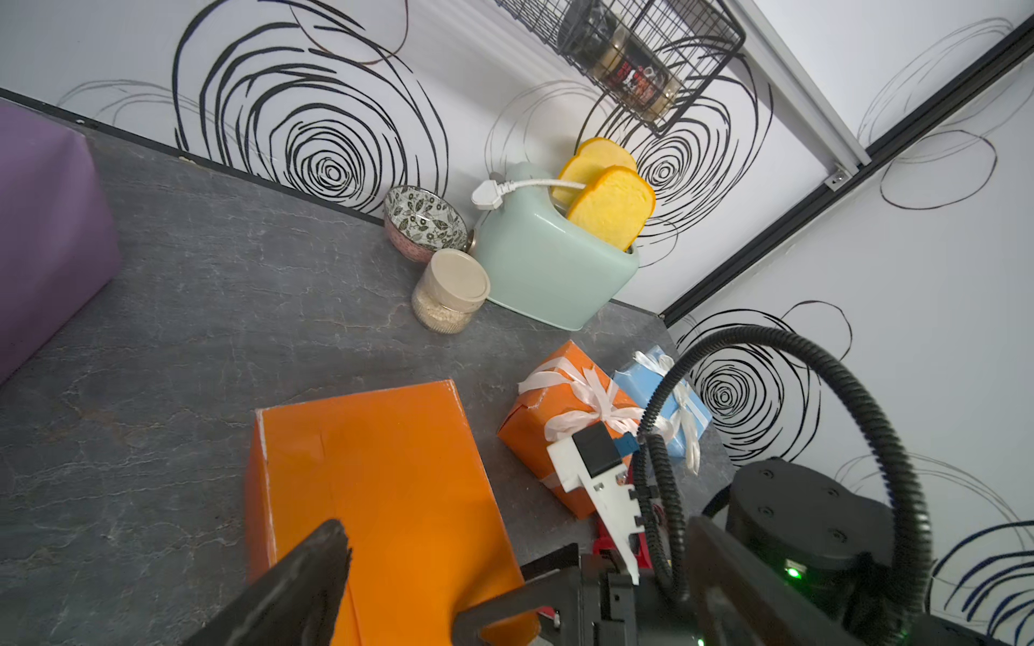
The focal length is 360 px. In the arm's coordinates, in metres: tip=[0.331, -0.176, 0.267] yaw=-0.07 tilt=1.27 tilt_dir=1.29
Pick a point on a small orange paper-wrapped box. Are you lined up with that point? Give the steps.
Small orange paper-wrapped box: at (547, 402)
Where the gripper would land if lowered vertically: (353, 604)
Gap right in the image ≈ 0.162 m
Gap up in the image ≈ 0.180 m
Image right, in the arm's axes = (cos(yaw), sin(yaw)) = (cos(-0.07), sin(-0.07)) = (0.998, -0.070)
Image up, in the arm's axes = (-sin(yaw), cos(yaw)) = (0.070, 0.998)
Move = gap right * image right + gap up * image up = 0.162 * (0.998, -0.070) + 0.180 * (0.070, 0.998) = (0.174, 0.168) m
Goal = tip + move = (0.331, -0.176) + (0.174, 0.168) = (0.505, -0.008) m
Distance to move = sqrt(0.174^2 + 0.168^2) = 0.242 m
Lined up (within 0.02 m)? 0.242 >= 0.02, so no
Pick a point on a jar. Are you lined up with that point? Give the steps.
Jar: at (454, 286)
Where the gripper would land if lowered vertically: (353, 604)
Gap right in the image ≈ 0.040 m
Gap up in the image ≈ 0.288 m
Image right, in the arm's axes = (cos(yaw), sin(yaw)) = (cos(-0.07), sin(-0.07)) = (0.998, -0.070)
Image up, in the arm's axes = (-sin(yaw), cos(yaw)) = (0.070, 0.998)
Move = gap right * image right + gap up * image up = 0.040 * (0.998, -0.070) + 0.288 * (0.070, 0.998) = (0.060, 0.285) m
Goal = tip + move = (0.331, -0.176) + (0.060, 0.285) = (0.391, 0.109) m
Distance to move = sqrt(0.060^2 + 0.285^2) = 0.291 m
Lined up (within 0.02 m)? 0.291 >= 0.02, so no
